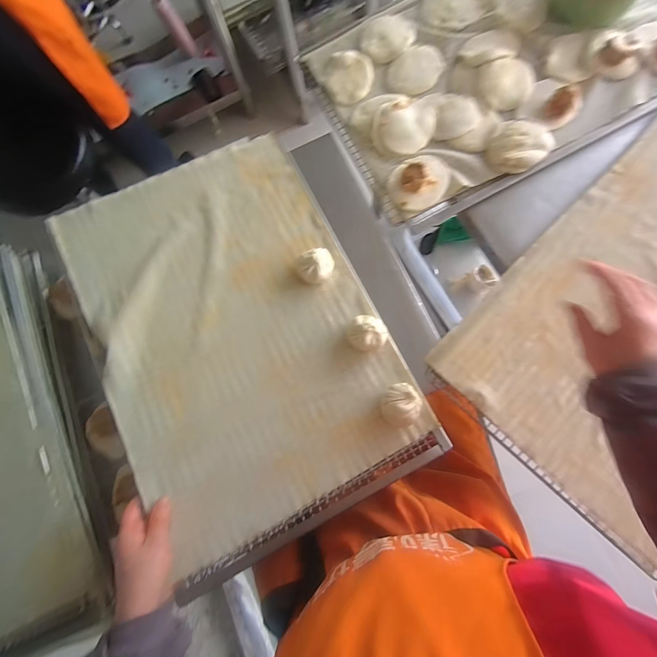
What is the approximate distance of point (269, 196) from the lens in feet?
1.699

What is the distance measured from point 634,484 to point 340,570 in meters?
0.321

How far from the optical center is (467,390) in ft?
1.472

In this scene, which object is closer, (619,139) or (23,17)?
(619,139)

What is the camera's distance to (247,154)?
0.530 m

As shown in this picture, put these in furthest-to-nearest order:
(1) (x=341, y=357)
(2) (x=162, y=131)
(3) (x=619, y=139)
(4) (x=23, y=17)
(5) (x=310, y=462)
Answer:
(2) (x=162, y=131) → (4) (x=23, y=17) → (3) (x=619, y=139) → (1) (x=341, y=357) → (5) (x=310, y=462)

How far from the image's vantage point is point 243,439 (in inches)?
16.59

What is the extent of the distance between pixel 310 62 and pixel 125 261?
48.7cm

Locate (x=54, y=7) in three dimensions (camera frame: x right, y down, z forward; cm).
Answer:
(-60.0, -70.4, 66.4)

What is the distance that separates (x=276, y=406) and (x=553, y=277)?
1.509 feet

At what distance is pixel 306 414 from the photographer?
1.414ft

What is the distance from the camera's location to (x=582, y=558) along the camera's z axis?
2.428 feet

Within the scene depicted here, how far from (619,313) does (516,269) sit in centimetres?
17.1

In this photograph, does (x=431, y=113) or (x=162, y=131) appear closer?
(x=431, y=113)

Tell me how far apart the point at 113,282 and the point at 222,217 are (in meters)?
0.197

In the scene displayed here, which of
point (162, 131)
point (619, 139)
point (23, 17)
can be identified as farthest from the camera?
point (162, 131)

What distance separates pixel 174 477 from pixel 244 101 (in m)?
1.569

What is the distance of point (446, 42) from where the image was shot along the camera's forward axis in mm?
539

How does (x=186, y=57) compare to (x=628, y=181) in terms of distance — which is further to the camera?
(x=186, y=57)

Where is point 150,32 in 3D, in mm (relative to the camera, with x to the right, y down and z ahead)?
(-935, -1558, 1592)

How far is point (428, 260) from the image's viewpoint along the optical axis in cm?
113.7

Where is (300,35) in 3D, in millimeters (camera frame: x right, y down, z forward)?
(-119, -1243, 1286)

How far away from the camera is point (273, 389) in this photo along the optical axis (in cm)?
44.2
